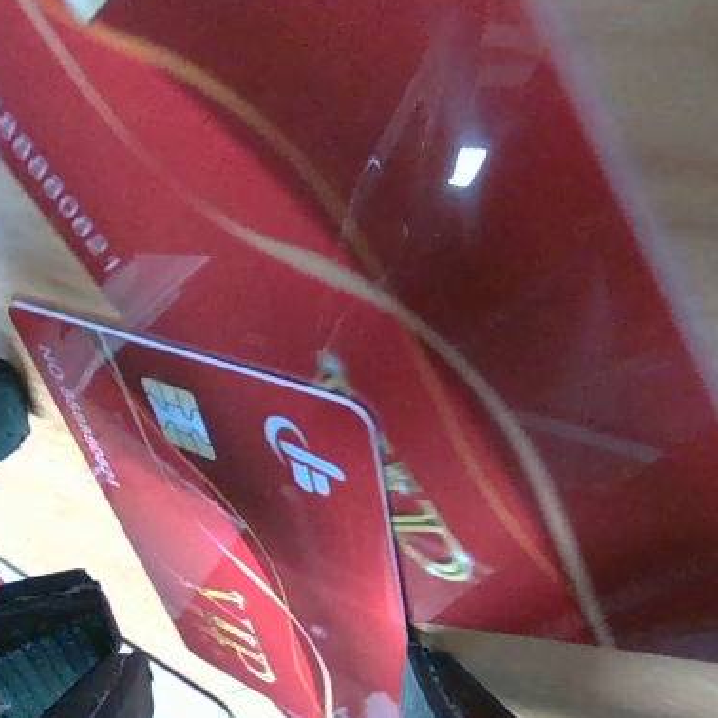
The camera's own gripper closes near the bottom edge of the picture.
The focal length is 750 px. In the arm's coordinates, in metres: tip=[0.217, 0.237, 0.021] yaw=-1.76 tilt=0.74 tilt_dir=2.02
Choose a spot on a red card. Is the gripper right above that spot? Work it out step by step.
Red card: pixel (242, 473)
Going straight down, the gripper lands at: (330, 618)
Offset right in the picture: about -0.014 m
Offset up in the picture: about 0.023 m
Picture right, in the arm's axes = (cos(yaw), sin(yaw)) = (cos(-1.76), sin(-1.76)) = (-0.188, -0.982)
Picture up, in the arm's axes = (-sin(yaw), cos(yaw)) = (0.982, -0.188)
Move = offset right * picture right + offset up * picture up = -0.014 * (-0.188, -0.982) + 0.023 * (0.982, -0.188) = (0.025, 0.009) m
Target = tip + move = (0.217, 0.237) + (0.025, 0.009) = (0.242, 0.246) m
Distance to move = sqrt(0.025^2 + 0.009^2) = 0.027 m
Lined up (within 0.02 m)? 0.027 >= 0.02, so no
